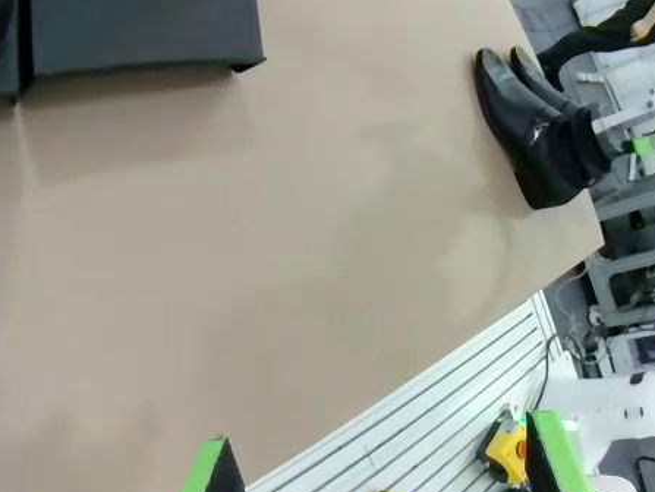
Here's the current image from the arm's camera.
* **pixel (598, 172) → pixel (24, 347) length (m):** 0.830
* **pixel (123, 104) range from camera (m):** 0.448
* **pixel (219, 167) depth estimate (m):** 0.494
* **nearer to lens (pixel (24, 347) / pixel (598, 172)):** pixel (24, 347)
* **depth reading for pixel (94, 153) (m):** 0.424
